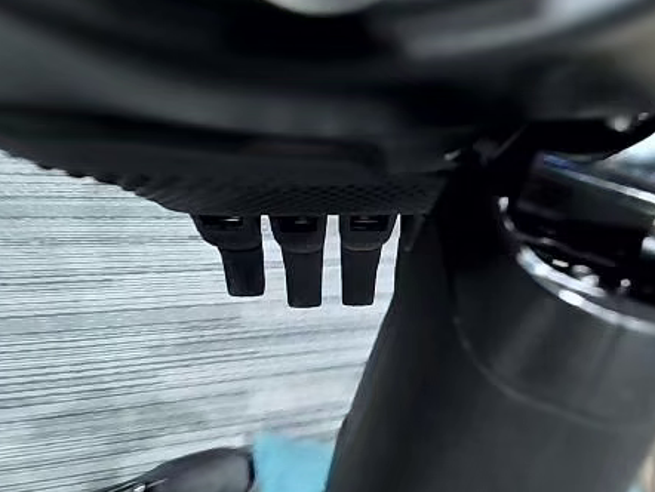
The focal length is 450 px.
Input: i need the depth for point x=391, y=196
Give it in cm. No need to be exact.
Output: around 8cm
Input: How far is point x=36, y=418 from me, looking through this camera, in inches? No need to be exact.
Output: around 22in
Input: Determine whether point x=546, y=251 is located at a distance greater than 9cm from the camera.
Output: no
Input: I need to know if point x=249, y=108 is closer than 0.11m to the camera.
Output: yes
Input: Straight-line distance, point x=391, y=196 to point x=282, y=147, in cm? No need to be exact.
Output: around 3cm
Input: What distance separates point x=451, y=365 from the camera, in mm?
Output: around 64mm
